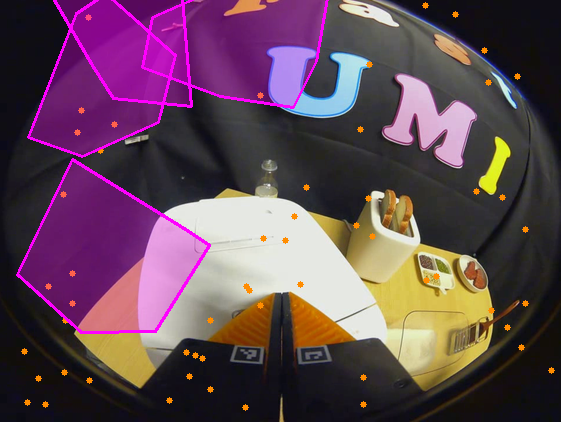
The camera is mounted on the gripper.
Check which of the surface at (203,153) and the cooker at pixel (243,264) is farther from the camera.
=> the surface at (203,153)
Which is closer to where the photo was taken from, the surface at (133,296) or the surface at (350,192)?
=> the surface at (133,296)
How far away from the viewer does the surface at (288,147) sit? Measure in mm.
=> 567 millimetres
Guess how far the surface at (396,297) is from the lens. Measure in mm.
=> 349 millimetres
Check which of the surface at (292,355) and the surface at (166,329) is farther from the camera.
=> the surface at (166,329)
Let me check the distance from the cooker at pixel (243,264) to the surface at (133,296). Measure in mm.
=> 308 millimetres
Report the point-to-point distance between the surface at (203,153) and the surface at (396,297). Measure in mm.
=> 811 millimetres
